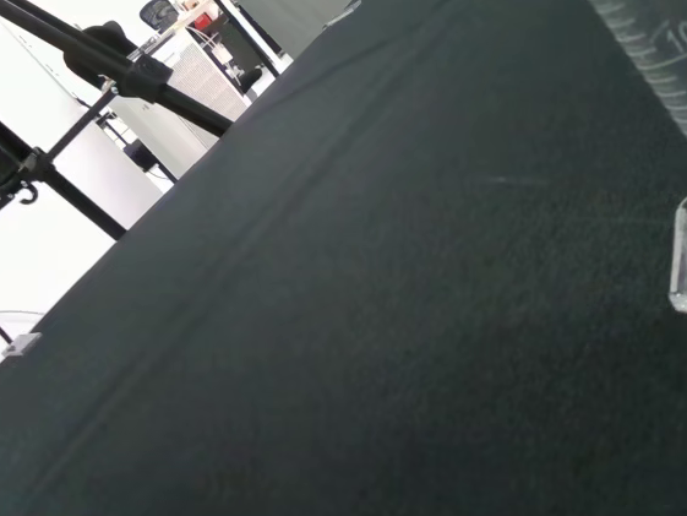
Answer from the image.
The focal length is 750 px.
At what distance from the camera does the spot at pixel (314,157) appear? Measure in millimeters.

407 millimeters

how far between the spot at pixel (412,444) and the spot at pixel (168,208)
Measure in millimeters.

417 millimeters

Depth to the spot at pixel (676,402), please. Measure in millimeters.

132 millimeters

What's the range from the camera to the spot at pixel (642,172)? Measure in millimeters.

194 millimeters

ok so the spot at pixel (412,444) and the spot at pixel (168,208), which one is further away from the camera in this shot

The spot at pixel (168,208)

